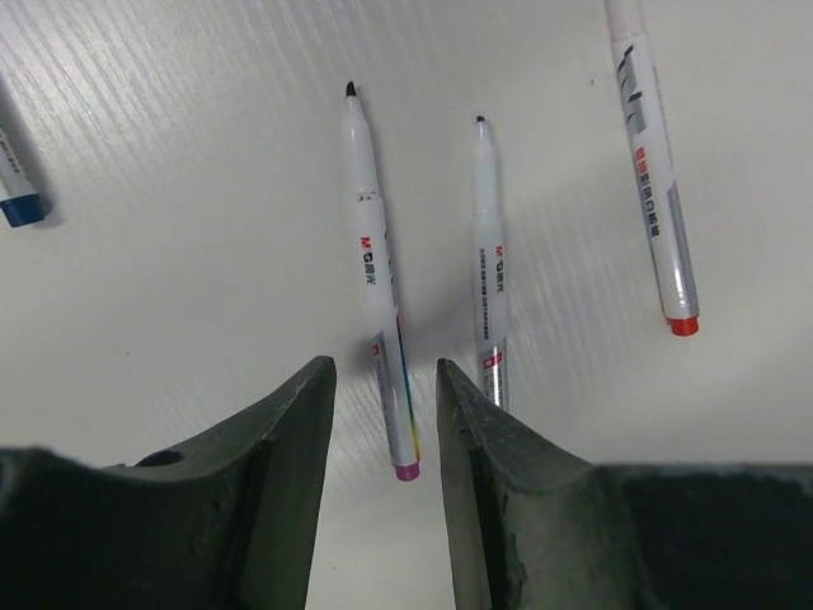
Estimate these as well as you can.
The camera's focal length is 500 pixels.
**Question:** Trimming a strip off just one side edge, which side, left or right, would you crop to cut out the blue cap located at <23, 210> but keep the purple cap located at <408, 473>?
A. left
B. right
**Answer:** A

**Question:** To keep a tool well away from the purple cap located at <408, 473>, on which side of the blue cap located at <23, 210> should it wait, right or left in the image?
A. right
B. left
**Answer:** B

